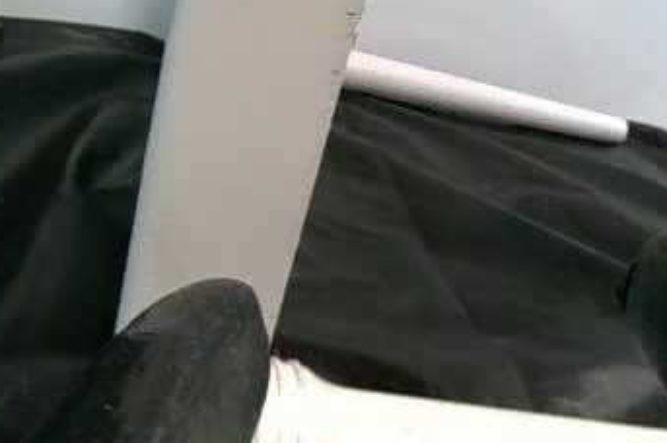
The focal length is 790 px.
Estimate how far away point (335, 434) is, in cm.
21.6
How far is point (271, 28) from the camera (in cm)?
16.5
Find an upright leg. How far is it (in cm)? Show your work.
Pixel: (269, 14)
Opposite edges: (173, 15), (349, 49)
Apparent size = sqrt((349 - 173)^2 + (49 - 15)^2) = 179 px
Physical size ≈ 3.7 cm
Depth = focal length * physical size / apparent size = 790 * 3.7 / 179 = 16.3 cm
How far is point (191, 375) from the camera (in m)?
0.074
